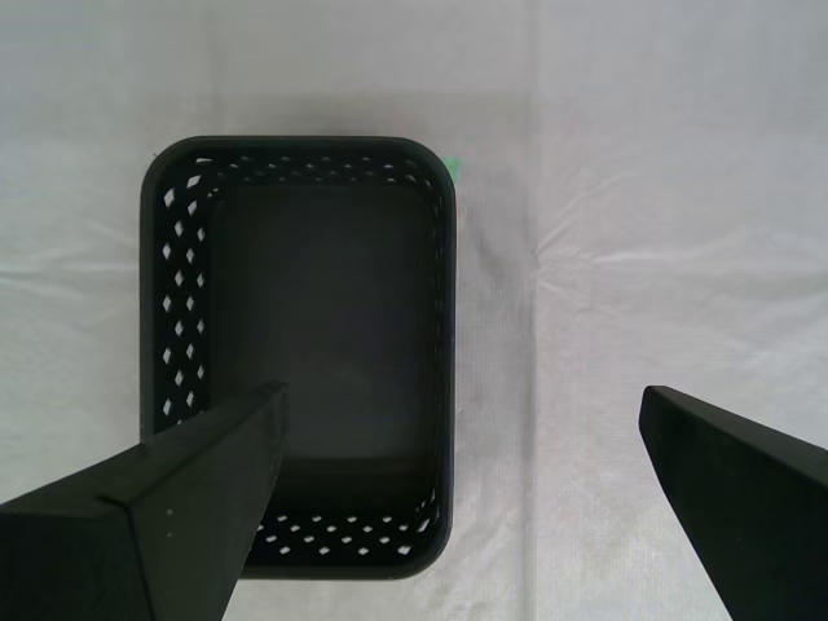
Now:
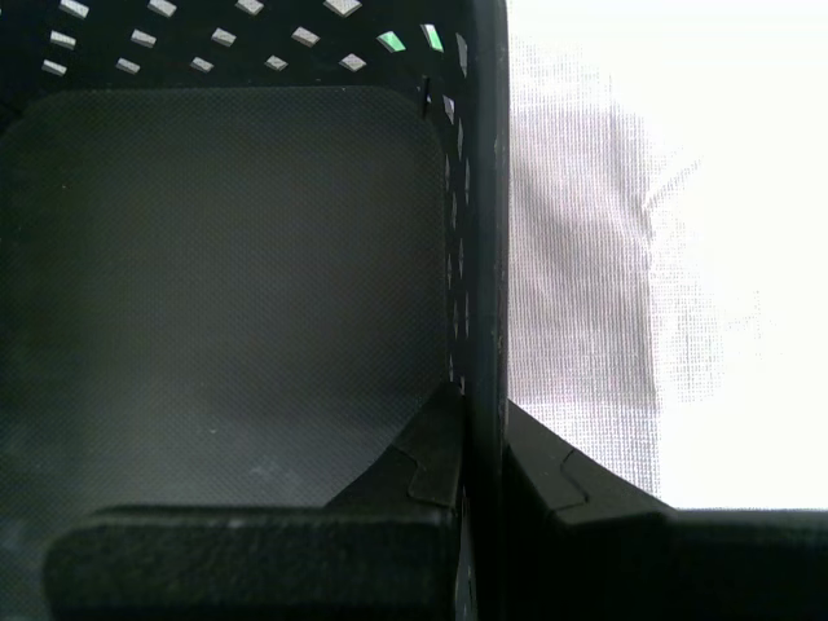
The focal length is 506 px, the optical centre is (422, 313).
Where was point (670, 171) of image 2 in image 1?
[552, 234]
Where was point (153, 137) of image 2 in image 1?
[294, 206]
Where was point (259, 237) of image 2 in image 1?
[346, 259]
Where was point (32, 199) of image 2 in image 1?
[234, 234]
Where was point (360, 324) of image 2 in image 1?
[394, 303]
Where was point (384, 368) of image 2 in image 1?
[406, 325]
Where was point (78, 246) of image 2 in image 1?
[256, 259]
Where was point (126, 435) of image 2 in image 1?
[277, 353]
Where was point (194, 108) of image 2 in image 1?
[316, 192]
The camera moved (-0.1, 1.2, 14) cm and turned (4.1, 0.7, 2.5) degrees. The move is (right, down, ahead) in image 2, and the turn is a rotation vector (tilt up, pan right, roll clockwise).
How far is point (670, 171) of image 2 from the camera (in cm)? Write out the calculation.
Match in image 1: (552, 234)
Lens distortion: small
Corrected for the turn = (552, 234) rotated by (-4.1, -0.7, -2.5) degrees = (542, 266)
Shift in x = 542 - 670 = -128 px
Pixels from centre = 542 - 422 = 120 px
Depth = (focal length × move right - pixels from centre × move ahead) / shift = (506 × (-0.1) - 120 × 14) / (-128) = (-50.6 - 1680) / (-128) = -1730.6 / (-128) = 13.5 cm
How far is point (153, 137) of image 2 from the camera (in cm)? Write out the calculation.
Match in image 1: (294, 206)
Lens distortion: small
Corrected for the turn = (294, 206) rotated by (-4.1, -0.7, -2.5) degrees = (285, 249)
Shift in x = 285 - 153 = 132 px
Pixels from centre = 285 - 422 = -137 px
Depth = (focal length × move right - pixels from centre × move ahead) / shift = (506 × (-0.1) - (-137) × 14) / 132 = (-50.6 - (-1918)) / 132 = 1867.4 / 132 = 14.1 cm
